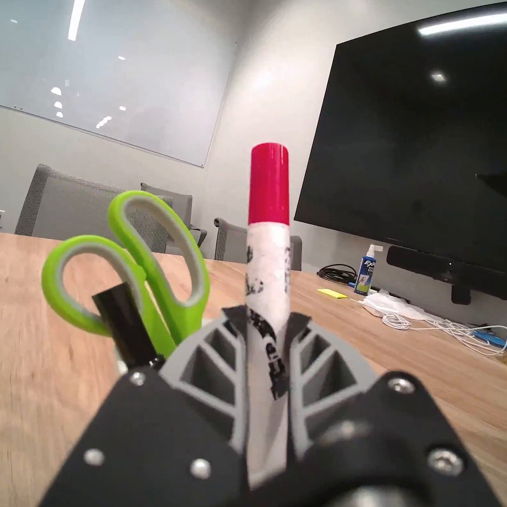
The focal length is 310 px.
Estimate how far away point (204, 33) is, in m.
2.520
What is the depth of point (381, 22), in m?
1.505
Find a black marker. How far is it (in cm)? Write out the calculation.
Pixel: (123, 325)
Endpoints: (112, 338), (143, 323)
Apparent span = √((143 - 112)² + (338 - 323)²) = 34 px
True span ≈ 1.4 cm
Distance from the camera = focal length × true span / apparent span = 310 × 1.4 / 34 = 12.8 cm
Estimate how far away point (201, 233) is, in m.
2.504
